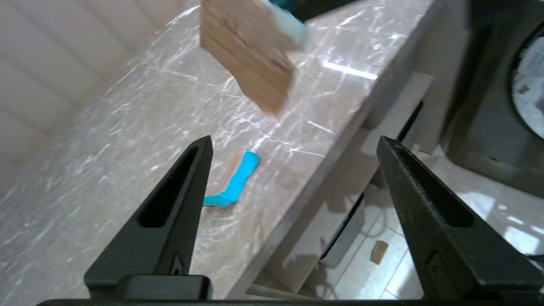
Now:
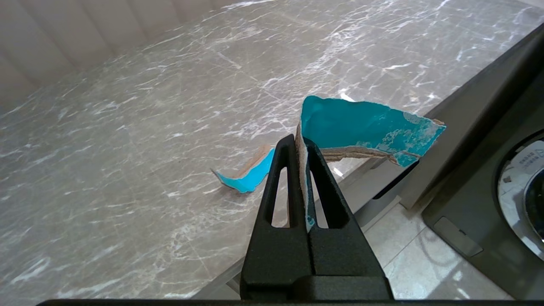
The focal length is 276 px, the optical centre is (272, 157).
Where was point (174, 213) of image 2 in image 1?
hidden
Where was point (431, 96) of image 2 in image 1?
[394, 36]
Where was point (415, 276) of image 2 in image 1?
hidden
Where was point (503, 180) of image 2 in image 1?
[518, 92]
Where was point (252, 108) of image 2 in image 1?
[217, 115]
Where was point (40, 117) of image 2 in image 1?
[31, 194]
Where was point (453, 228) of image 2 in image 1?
[483, 158]
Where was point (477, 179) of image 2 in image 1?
[489, 101]
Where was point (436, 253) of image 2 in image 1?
[474, 187]
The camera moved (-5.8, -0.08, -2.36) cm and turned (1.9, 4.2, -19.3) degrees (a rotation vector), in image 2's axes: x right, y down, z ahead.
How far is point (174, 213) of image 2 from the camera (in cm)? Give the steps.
Match in image 1: hidden, so can't triangulate
Estimated depth ≈ 34.6 cm
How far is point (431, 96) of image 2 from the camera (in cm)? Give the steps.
Match in image 1: (394, 36)
Lens distortion: small
Without the rotation = (394, 36) rotated by (-1.9, -4.2, 19.3) degrees = (399, 92)
Parallax in x = 399 − 431 = -32 px
Pixels from centre = 399 − 272 = 127 px
Depth = (focal length × move right − pixels from centre × move ahead) ÷ parallax = (276 × (-5.8) − 127 × (-2.36)) ÷ (-32) = (-1600.8 − (-299.72)) ÷ (-32) = -1301.08 ÷ (-32) = 40.7 cm
